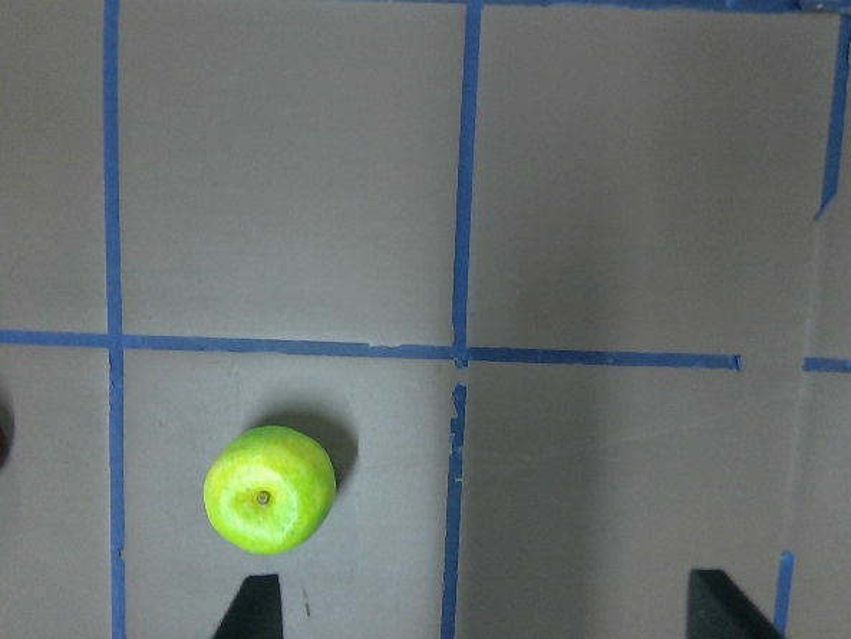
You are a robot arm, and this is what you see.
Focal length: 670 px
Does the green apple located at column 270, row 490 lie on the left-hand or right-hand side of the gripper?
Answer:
Left
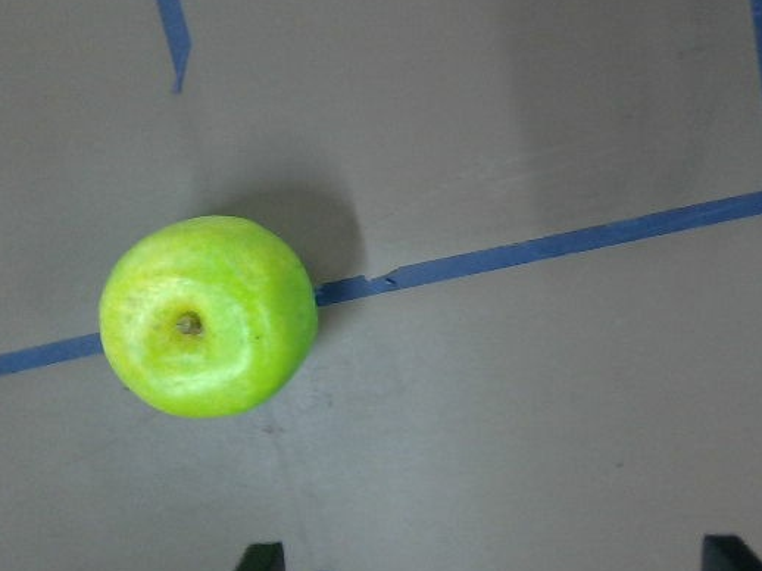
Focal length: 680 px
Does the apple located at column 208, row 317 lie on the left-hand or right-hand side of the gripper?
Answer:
Left
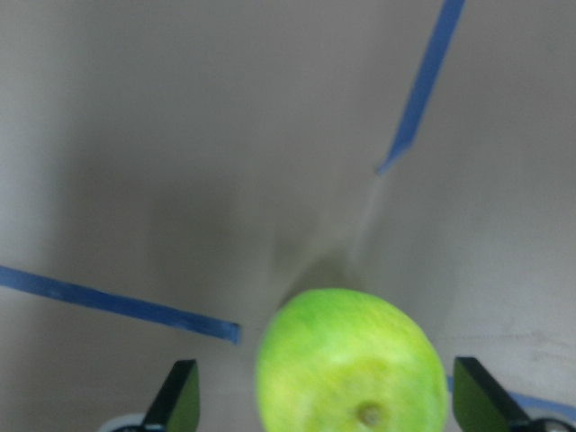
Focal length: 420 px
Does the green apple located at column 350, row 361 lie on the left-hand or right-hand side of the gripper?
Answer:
Right
